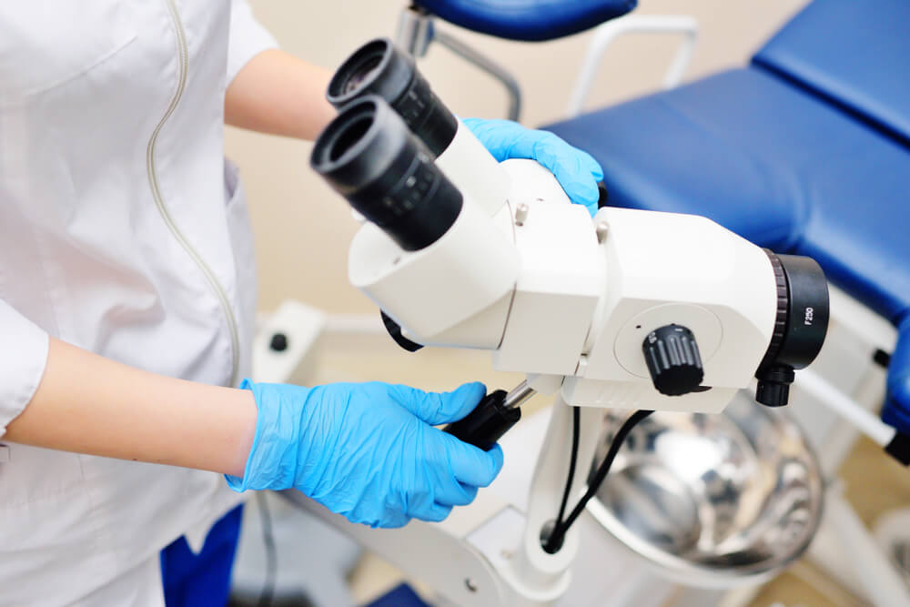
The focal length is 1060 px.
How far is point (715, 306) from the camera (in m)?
0.584
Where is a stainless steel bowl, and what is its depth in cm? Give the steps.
Pixel: (712, 492)
Endpoints: (601, 489), (821, 498)
Apparent size = sqrt((821 - 601)^2 + (498 - 489)^2) = 220 px
Physical size ≈ 22.3 cm
Depth = focal length * physical size / apparent size = 1060 * 22.3 / 220 = 107.4 cm
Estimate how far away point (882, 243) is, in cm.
93.8
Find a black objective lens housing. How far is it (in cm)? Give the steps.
Pixel: (793, 325)
Endpoints: (775, 405), (808, 257)
Apparent size = sqrt((808 - 775)^2 + (405 - 257)^2) = 152 px
Physical size ≈ 8.6 cm
Depth = focal length * physical size / apparent size = 1060 * 8.6 / 152 = 60.0 cm
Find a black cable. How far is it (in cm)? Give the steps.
Pixel: (596, 480)
Endpoints: (549, 551), (640, 411)
Apparent size = sqrt((640 - 549)^2 + (551 - 411)^2) = 167 px
Physical size ≈ 11.0 cm
Depth = focal length * physical size / apparent size = 1060 * 11.0 / 167 = 69.8 cm
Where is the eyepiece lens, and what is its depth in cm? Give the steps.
Pixel: (387, 173)
Endpoints: (336, 116), (441, 235)
Apparent size = sqrt((441 - 336)^2 + (235 - 116)^2) = 159 px
Physical size ≈ 7.9 cm
Depth = focal length * physical size / apparent size = 1060 * 7.9 / 159 = 52.7 cm
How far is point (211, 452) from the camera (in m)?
0.689
